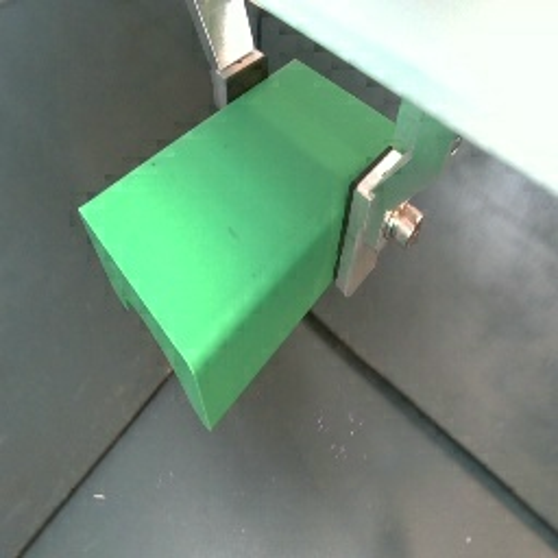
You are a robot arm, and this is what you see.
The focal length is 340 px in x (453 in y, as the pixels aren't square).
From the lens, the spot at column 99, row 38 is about 9 in away.
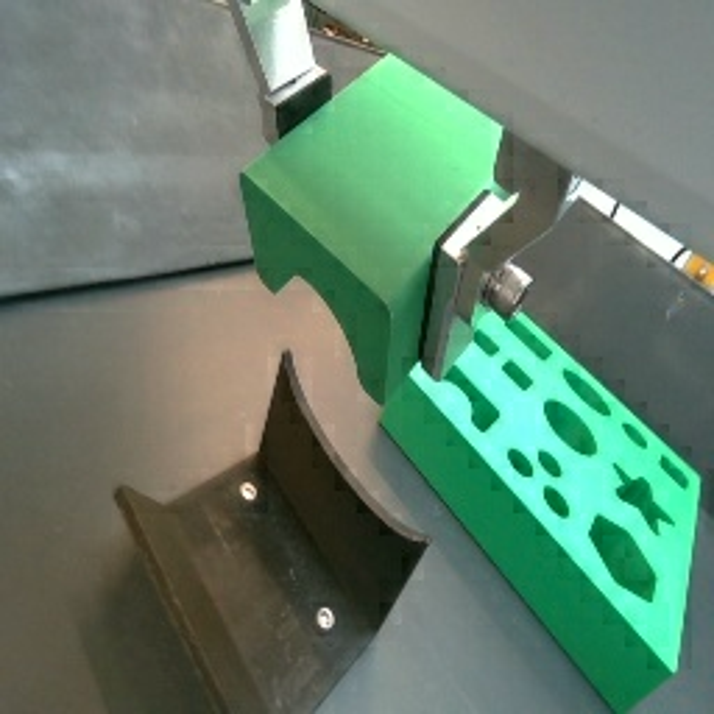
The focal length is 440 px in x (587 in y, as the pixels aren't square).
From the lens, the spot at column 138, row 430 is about 11 in away.
